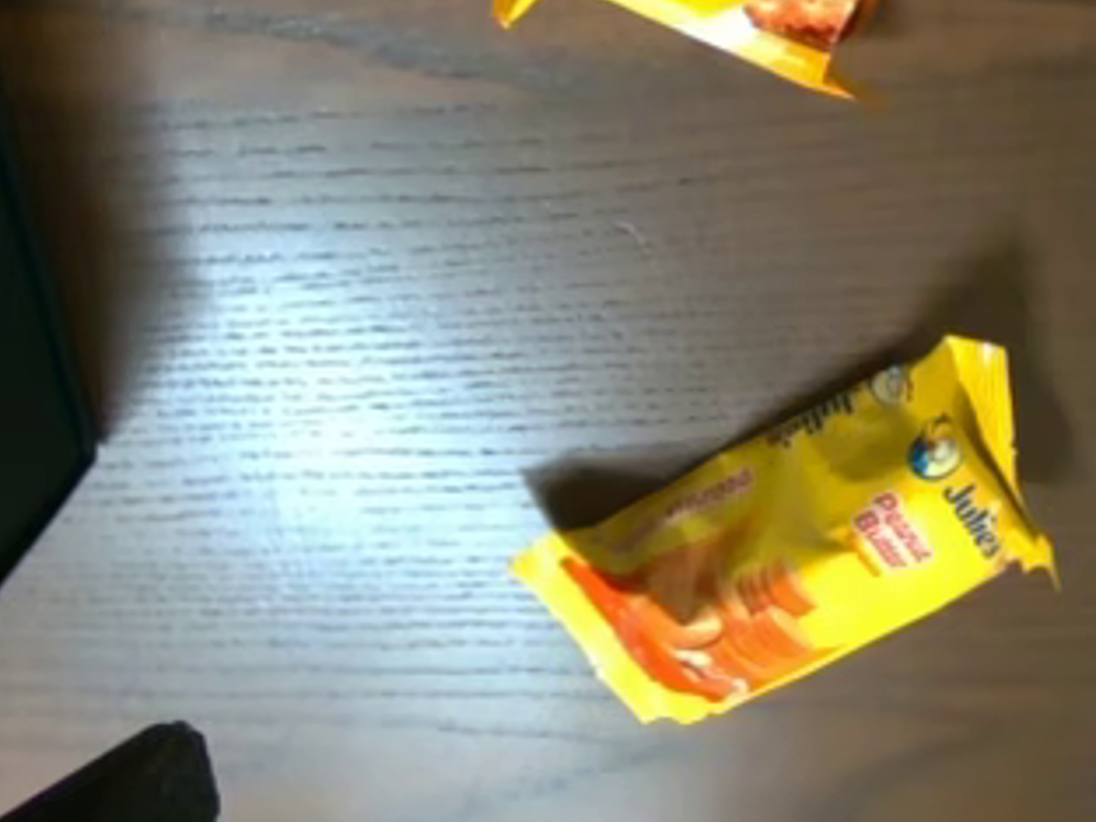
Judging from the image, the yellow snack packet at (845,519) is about 11.0 centimetres long.
